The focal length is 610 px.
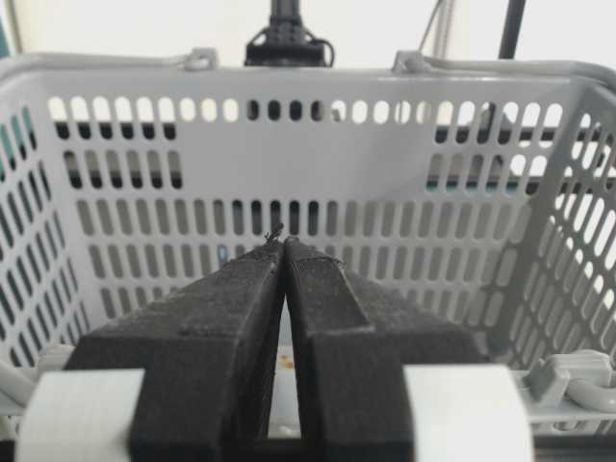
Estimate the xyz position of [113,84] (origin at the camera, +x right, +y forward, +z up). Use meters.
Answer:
(-0.135, 0.450, 0.105)

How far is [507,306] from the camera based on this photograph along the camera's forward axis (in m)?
0.537

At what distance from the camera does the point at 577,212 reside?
447 millimetres

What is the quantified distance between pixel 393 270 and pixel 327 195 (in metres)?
0.097

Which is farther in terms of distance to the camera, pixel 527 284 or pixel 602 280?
pixel 527 284

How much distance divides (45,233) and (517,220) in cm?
37.6

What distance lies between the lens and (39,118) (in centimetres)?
45.5

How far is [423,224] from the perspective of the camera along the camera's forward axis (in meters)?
0.522

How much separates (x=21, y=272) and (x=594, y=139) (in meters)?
0.427

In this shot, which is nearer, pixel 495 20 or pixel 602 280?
pixel 602 280

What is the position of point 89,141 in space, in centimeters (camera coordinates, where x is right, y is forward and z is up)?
(-16.2, 47.9, 6.7)

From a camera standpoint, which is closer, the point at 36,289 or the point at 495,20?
the point at 36,289

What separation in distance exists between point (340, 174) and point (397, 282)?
0.120 m

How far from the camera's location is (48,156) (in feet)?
1.545

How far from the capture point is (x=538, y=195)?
494 millimetres

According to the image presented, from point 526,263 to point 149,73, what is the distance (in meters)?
0.336

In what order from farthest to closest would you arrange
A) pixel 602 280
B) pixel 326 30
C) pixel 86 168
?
pixel 326 30, pixel 86 168, pixel 602 280

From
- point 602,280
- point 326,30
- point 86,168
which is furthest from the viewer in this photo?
point 326,30

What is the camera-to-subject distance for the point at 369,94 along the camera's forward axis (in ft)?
1.477

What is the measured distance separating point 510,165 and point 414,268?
124 millimetres

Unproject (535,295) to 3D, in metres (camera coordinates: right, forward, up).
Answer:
(0.196, 0.501, -0.057)

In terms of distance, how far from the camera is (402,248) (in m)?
0.538

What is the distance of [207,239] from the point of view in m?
0.514
